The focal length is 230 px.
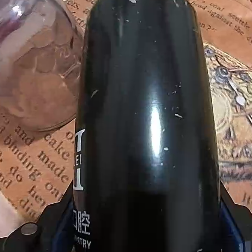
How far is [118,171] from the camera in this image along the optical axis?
7.5 centimetres

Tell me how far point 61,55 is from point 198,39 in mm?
66

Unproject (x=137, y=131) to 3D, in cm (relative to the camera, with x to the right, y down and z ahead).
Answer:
(0.4, 0.2, 7.8)

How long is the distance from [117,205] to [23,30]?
7.5cm

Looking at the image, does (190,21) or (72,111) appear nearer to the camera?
(190,21)

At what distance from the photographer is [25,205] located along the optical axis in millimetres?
135

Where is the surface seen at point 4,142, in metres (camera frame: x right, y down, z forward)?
(-0.086, 0.012, 0.147)

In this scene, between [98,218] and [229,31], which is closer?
[98,218]

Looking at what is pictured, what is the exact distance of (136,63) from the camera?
8.5 centimetres

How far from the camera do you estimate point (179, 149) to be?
77 millimetres

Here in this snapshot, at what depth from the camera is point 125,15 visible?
0.091 m

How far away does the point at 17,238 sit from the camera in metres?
0.071

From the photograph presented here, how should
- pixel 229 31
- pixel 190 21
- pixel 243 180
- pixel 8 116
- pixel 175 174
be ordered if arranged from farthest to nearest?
1. pixel 229 31
2. pixel 8 116
3. pixel 243 180
4. pixel 190 21
5. pixel 175 174

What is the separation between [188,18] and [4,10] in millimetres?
81

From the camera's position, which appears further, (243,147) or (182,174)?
(243,147)

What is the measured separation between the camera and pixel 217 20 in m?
0.256

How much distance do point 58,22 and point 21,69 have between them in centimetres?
2.7

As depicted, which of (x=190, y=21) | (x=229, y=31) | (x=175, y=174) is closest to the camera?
(x=175, y=174)

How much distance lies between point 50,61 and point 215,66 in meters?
0.107

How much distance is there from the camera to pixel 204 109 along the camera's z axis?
87 mm

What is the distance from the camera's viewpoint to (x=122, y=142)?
0.078 m

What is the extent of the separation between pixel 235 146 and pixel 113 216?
3.82 inches

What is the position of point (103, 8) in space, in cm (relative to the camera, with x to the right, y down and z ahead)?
(-1.1, -5.4, 9.7)
